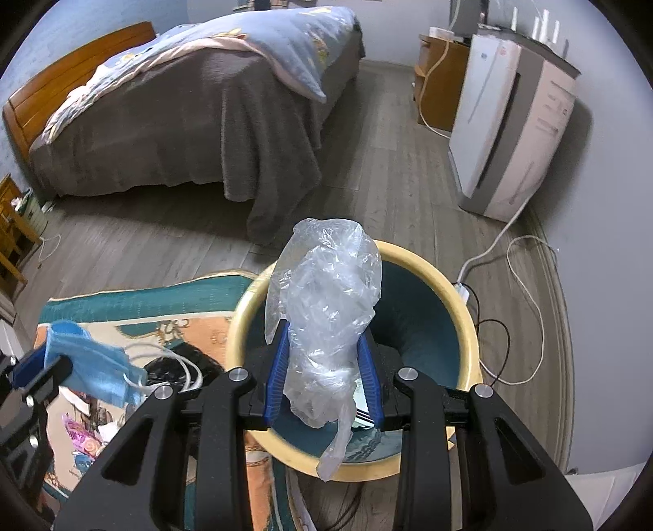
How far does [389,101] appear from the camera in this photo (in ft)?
4.210

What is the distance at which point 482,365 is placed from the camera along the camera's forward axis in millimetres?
441

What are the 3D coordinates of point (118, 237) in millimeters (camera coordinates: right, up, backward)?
(-742, 105, -680)

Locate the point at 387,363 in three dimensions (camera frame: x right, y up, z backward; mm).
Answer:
(24, -36, -86)

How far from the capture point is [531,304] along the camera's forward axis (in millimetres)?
513

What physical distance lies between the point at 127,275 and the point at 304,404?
75.5cm

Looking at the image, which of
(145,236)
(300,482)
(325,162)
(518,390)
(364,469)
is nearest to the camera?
(364,469)

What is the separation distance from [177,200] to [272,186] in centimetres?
45.7

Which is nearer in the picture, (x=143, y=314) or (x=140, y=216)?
(x=143, y=314)

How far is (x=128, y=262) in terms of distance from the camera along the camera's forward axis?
61.9cm

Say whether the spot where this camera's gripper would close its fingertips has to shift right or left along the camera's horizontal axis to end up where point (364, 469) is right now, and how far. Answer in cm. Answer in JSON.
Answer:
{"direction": "right", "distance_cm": 3.4}

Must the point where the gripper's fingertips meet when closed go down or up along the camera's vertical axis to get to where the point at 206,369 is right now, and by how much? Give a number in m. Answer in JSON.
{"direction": "down", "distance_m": 0.064}

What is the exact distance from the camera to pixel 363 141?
942 millimetres

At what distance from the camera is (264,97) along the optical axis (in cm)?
40.3

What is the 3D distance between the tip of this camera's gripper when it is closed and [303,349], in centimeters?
2.4

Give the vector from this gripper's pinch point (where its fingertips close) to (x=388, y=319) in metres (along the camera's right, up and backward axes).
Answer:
(0.095, -0.040, -0.227)

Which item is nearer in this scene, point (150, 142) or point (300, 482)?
point (300, 482)

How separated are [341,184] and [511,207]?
572 millimetres

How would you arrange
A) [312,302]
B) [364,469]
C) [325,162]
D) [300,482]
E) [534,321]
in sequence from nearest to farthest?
[312,302], [364,469], [300,482], [534,321], [325,162]

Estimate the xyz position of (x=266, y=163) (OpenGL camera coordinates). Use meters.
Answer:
(-0.120, 0.216, -0.487)

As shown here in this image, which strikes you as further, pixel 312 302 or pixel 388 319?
pixel 388 319

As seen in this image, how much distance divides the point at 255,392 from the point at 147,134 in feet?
2.369

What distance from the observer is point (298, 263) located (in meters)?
0.118

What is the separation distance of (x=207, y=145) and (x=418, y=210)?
603 mm

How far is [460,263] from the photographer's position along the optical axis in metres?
0.599

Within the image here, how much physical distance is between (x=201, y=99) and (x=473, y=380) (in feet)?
2.109

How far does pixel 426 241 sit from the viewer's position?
639 millimetres
